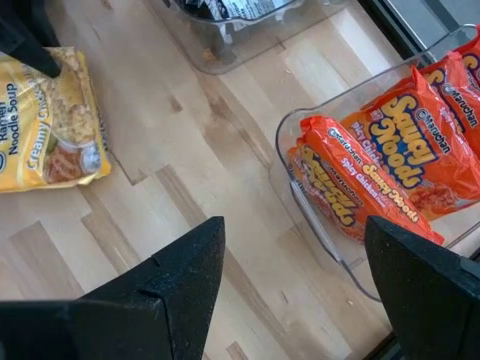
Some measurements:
- how far do the fingers have to go forward to get to the packet
(Unit: mm) Roughly is fine.
- Approx. 201mm.
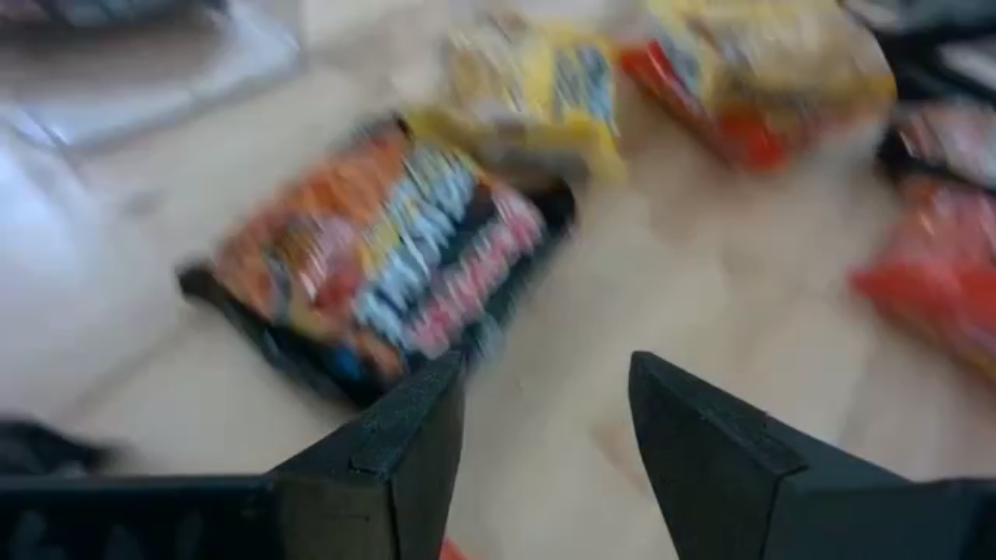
- how far do the fingers have to go forward to get to the dark packet at [382, 255]
(Unit: mm) Roughly is fine.
- Approx. 94mm.
